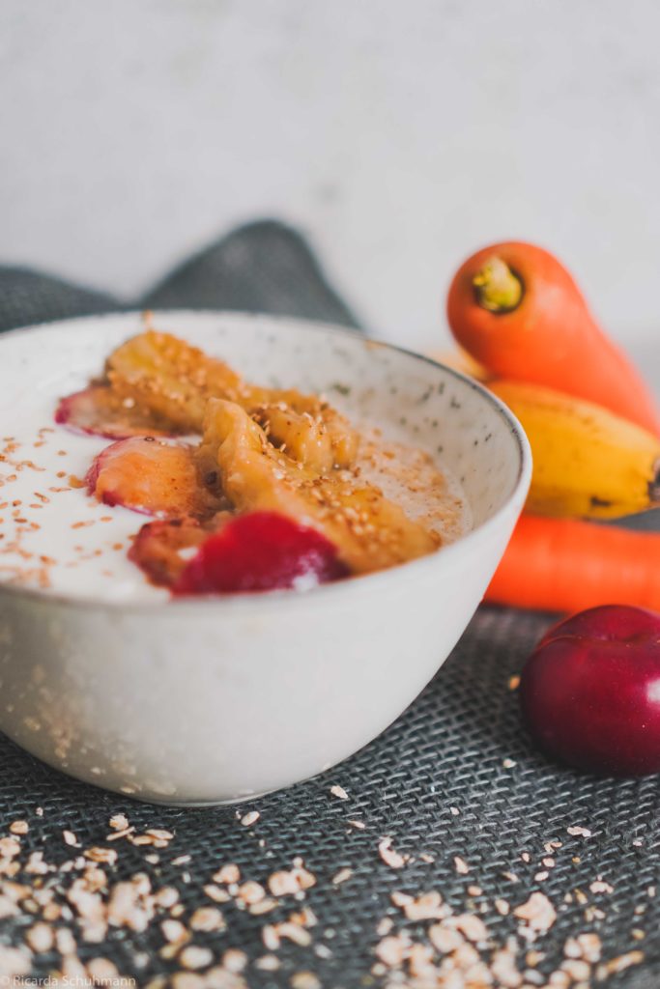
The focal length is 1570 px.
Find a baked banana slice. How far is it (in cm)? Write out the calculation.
Position in the image: (305, 494)
Edges: (203, 435), (422, 554)
Span in pixels = sqrt((422 - 203)^2 + (554 - 435)^2) = 249 px
Real span ≈ 5.7 cm
Depth = focal length * real span / span in pixels = 1570 * 5.7 / 249 = 35.9 cm
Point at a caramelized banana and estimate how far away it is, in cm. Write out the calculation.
Position in the image: (206, 378)
Edges: (109, 358), (357, 445)
Span in pixels = sqrt((357 - 109)^2 + (445 - 358)^2) = 263 px
Real span ≈ 7.0 cm
Depth = focal length * real span / span in pixels = 1570 * 7.0 / 263 = 41.8 cm
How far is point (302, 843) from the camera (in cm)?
35.5
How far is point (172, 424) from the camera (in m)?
0.41
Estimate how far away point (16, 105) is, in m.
0.55
